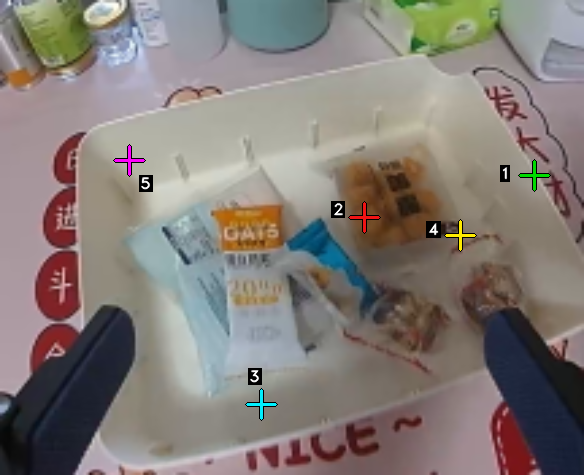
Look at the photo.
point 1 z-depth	28.7 centimetres.
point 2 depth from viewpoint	33.2 centimetres.
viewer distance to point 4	32.5 centimetres.
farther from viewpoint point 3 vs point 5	Point 5.
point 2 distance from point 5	19.6 centimetres.
